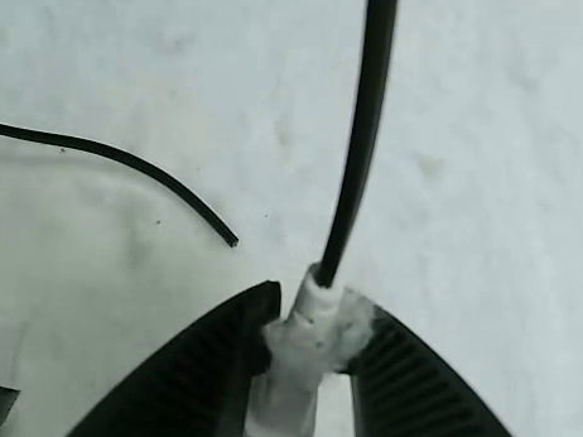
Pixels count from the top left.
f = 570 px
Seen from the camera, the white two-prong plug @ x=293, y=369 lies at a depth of 5 in.
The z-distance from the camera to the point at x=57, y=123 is 9 in.
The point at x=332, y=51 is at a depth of 9 in.
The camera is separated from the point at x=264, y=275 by 8 in.
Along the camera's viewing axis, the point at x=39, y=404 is 8 in out.
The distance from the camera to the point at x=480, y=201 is 8 in.
